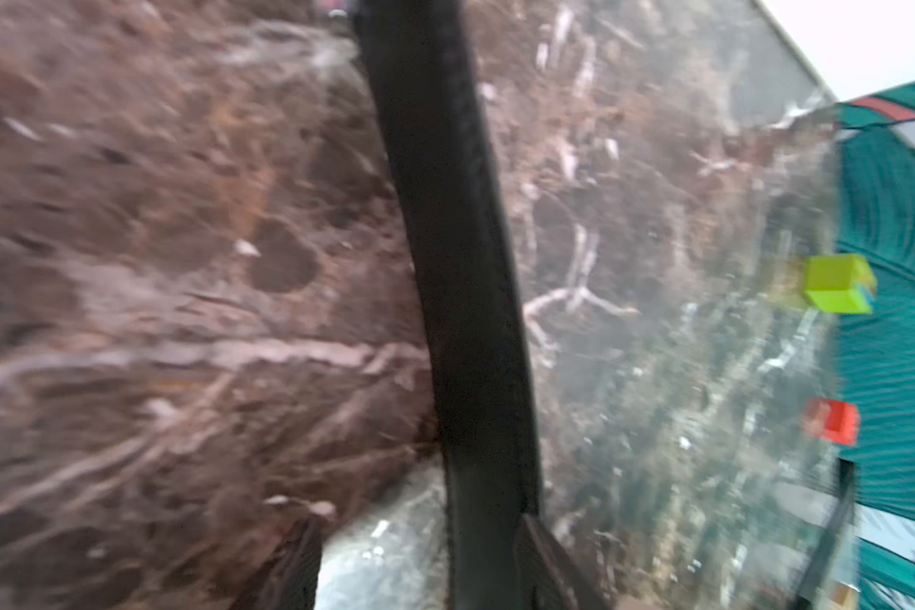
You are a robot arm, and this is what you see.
The distance separating the yellow-green block from the fingertips is 392 millimeters.
